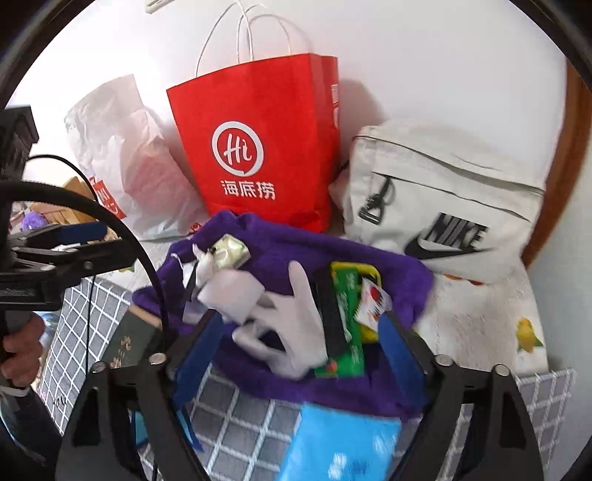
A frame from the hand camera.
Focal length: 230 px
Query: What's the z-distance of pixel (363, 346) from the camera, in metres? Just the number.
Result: 0.233
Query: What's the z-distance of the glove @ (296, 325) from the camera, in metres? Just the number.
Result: 0.230
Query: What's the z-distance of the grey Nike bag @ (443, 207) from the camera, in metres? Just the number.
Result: 0.244
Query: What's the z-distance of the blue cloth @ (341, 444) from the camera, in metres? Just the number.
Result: 0.130
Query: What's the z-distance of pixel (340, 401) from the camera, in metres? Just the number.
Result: 0.174
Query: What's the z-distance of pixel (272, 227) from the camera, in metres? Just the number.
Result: 0.350
